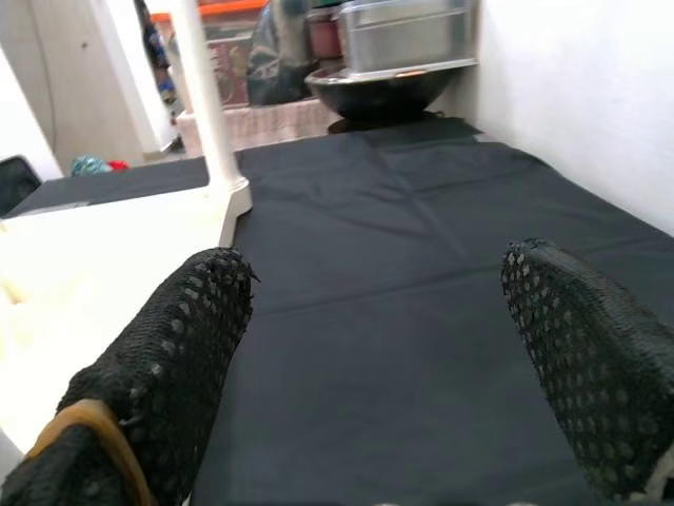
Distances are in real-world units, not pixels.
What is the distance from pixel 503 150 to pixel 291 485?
1.892ft

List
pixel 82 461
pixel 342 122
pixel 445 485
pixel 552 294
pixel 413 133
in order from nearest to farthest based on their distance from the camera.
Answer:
pixel 82 461 → pixel 552 294 → pixel 445 485 → pixel 413 133 → pixel 342 122

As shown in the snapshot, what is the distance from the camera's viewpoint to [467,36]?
2.776 ft

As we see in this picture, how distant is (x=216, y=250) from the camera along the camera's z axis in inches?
3.68

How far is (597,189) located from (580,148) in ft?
0.206

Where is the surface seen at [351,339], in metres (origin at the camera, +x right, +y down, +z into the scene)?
(0.009, 0.071, 0.329)

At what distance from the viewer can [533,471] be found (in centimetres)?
22.3

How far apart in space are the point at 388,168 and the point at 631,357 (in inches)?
23.97

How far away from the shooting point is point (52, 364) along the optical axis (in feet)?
1.008

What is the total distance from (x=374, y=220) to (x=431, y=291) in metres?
0.153

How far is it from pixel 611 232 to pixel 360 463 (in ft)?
1.144

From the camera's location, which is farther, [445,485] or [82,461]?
[445,485]

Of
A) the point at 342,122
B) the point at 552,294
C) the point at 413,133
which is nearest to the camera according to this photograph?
the point at 552,294

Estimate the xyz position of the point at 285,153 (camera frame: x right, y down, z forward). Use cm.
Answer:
(-9.7, -17.1, 78.7)

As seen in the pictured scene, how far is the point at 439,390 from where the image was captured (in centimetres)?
27.6

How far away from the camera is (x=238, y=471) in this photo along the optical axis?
0.791 ft

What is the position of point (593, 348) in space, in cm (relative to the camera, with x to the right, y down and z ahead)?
(4.0, 1.6, 6.8)

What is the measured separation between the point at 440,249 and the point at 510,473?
24.0cm

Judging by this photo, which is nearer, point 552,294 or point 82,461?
point 82,461

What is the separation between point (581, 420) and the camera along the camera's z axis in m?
0.072

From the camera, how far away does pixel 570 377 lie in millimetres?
74

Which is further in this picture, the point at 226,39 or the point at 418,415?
the point at 226,39

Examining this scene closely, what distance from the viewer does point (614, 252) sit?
0.397 m
